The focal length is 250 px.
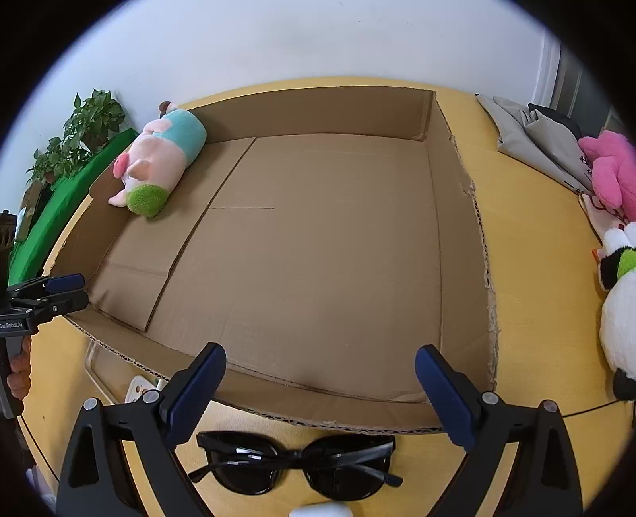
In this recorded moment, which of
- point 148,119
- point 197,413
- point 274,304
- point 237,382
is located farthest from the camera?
point 148,119

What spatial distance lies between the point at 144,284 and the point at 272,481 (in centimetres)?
23.3

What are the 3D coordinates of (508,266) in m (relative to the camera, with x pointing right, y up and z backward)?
(0.189, 0.009, -0.190)

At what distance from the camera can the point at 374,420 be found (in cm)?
9.9

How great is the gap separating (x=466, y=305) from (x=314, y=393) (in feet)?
0.364

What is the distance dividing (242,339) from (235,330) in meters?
0.010

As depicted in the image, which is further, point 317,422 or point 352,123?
point 352,123

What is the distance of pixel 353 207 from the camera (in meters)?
0.237

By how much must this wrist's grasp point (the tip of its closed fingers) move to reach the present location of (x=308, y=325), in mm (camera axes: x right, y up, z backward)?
(-9, -1, -52)

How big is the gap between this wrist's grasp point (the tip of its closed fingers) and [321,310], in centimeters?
5.8

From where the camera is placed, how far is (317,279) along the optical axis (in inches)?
7.89

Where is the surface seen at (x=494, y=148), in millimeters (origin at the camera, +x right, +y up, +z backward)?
(300, 218, -297)

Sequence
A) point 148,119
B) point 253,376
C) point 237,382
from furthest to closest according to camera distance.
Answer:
point 148,119 > point 253,376 > point 237,382

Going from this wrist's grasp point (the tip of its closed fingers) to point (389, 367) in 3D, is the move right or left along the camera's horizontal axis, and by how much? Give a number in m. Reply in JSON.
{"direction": "right", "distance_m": 0.048}

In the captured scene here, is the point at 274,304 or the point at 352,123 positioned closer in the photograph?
the point at 274,304

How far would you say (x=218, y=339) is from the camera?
0.601 ft

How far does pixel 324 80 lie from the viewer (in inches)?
21.10

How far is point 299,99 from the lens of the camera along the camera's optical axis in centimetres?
27.2

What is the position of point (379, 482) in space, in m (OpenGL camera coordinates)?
(0.039, -0.136, -0.115)

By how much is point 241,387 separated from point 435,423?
0.110 metres

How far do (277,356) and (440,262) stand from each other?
6.04 inches

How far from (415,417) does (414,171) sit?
0.850 feet

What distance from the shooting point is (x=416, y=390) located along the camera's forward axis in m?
0.147

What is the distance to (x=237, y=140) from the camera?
348mm

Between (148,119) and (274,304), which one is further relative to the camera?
(148,119)

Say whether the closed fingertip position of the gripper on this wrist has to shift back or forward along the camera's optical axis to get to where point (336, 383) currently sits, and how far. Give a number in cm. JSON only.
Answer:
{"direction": "forward", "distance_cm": 2.8}

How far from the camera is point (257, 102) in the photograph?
0.281 metres
